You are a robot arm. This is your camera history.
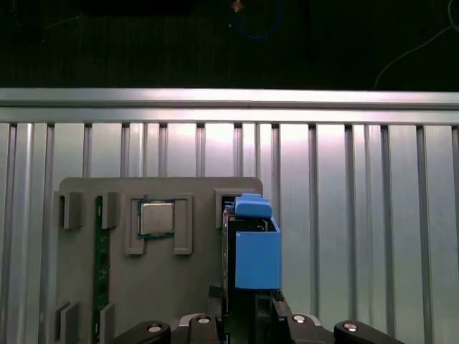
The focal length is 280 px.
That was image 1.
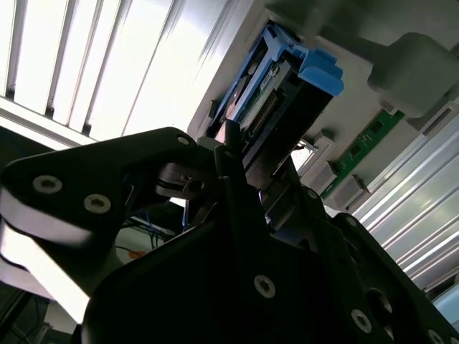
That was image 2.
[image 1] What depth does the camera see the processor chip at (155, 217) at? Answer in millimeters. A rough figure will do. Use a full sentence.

The processor chip at (155, 217) lies at roughly 276 mm from the camera.

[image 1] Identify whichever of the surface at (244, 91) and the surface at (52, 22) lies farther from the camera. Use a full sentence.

For the surface at (244, 91) versus the surface at (52, 22), the deeper object is the surface at (52, 22).

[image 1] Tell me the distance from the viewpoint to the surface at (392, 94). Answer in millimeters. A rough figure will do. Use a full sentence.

The camera is separated from the surface at (392, 94) by 306 mm.

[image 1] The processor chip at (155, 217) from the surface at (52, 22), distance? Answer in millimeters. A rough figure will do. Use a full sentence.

distance from the processor chip at (155, 217) to the surface at (52, 22) is roughly 1241 mm

